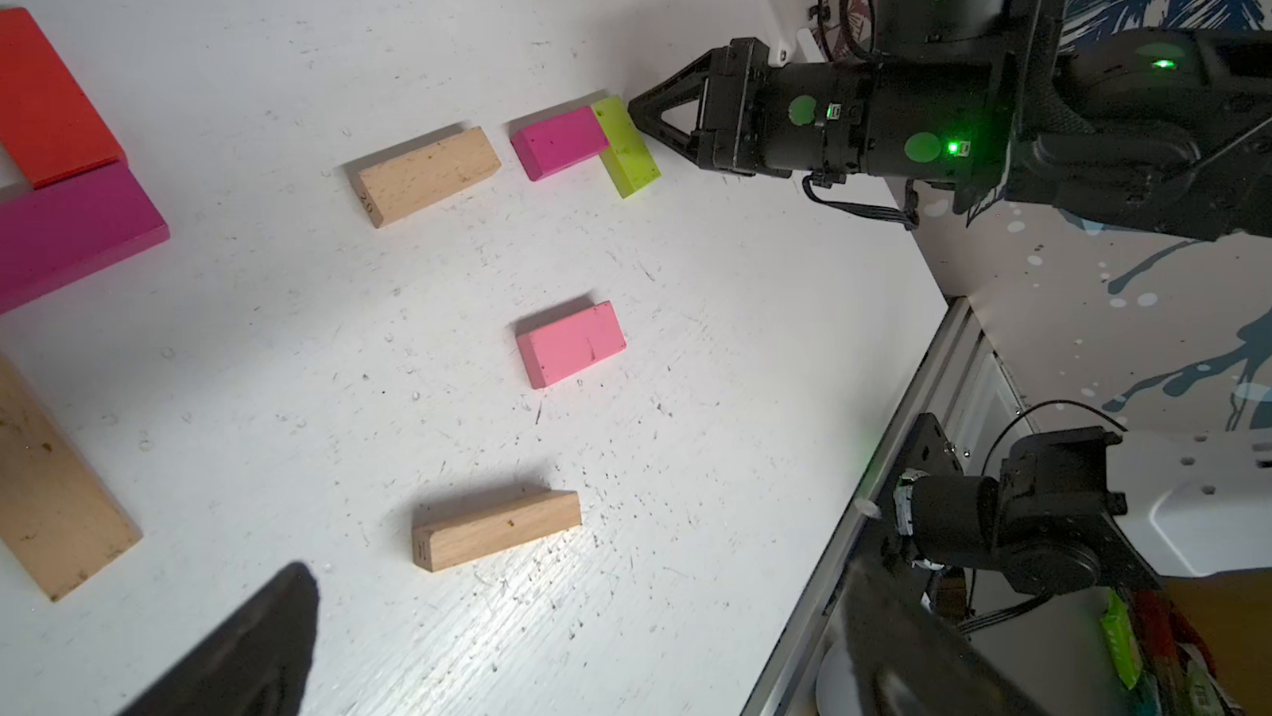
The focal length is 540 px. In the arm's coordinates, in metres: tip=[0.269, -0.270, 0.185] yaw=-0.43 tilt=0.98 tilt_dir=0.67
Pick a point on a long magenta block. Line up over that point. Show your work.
Long magenta block: at (38, 234)
Where the gripper would land: (355, 536)
Offset right in the image ≈ -0.122 m
Offset up in the image ≈ 0.095 m
Image right, in the arm's axes = (cos(yaw), sin(yaw)) = (cos(-0.43), sin(-0.43)) = (0.909, -0.417)
Image up, in the arm's axes = (-sin(yaw), cos(yaw)) = (0.417, 0.909)
Move = offset right × image right + offset up × image up = -0.122 × (0.909, -0.417) + 0.095 × (0.417, 0.909) = (-0.071, 0.137) m
Target = tip + move = (0.269, -0.270) + (-0.071, 0.137) = (0.198, -0.133) m
Distance to move = √((-0.071)² + 0.137²) = 0.154 m
Already lined up (within 0.02 m)? 0.154 ≥ 0.02, so no
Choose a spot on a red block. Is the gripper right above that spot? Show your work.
Red block: at (25, 95)
Where the gripper would land: (355, 536)
Offset right in the image ≈ -0.137 m
Offset up in the image ≈ 0.142 m
Image right, in the arm's axes = (cos(yaw), sin(yaw)) = (cos(-0.43), sin(-0.43)) = (0.909, -0.417)
Image up, in the arm's axes = (-sin(yaw), cos(yaw)) = (0.417, 0.909)
Move = offset right × image right + offset up × image up = -0.137 × (0.909, -0.417) + 0.142 × (0.417, 0.909) = (-0.065, 0.186) m
Target = tip + move = (0.269, -0.270) + (-0.065, 0.186) = (0.204, -0.084) m
Distance to move = √((-0.065)² + 0.186²) = 0.197 m
Lined up (within 0.02 m)? 0.197 ≥ 0.02, so no
